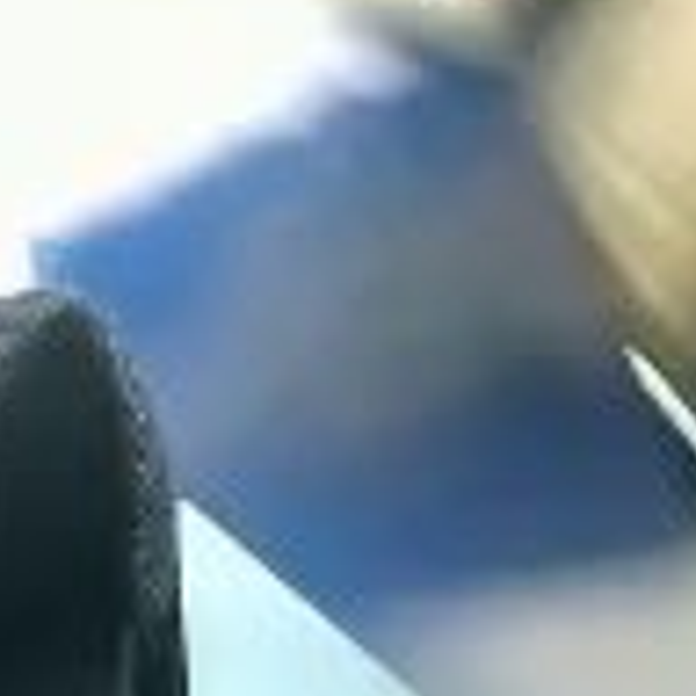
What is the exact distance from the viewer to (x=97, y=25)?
0.907 meters

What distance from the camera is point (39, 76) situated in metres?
0.856

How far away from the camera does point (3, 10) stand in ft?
2.838

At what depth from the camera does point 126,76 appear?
0.893 metres

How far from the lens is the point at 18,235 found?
779 millimetres

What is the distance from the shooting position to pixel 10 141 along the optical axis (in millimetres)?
814

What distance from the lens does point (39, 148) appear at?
82.4 centimetres

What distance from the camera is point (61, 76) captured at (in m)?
0.867
